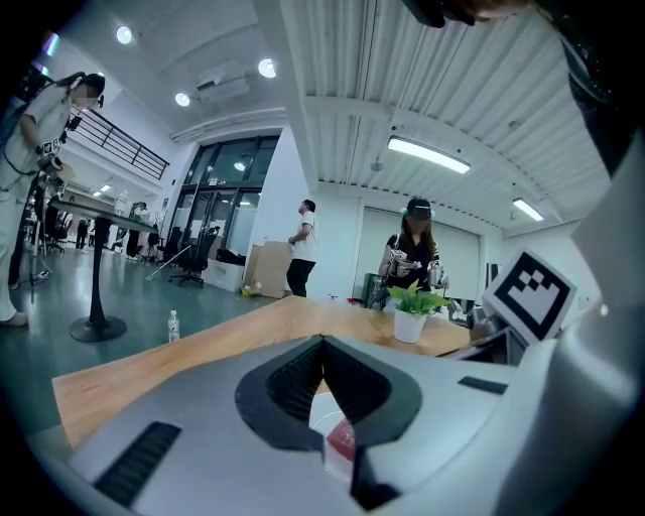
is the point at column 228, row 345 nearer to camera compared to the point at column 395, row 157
Yes
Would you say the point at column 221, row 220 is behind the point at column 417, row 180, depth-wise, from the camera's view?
Yes
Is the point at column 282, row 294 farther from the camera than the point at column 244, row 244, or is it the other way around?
The point at column 244, row 244
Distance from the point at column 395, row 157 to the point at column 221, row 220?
Approx. 4.41 m
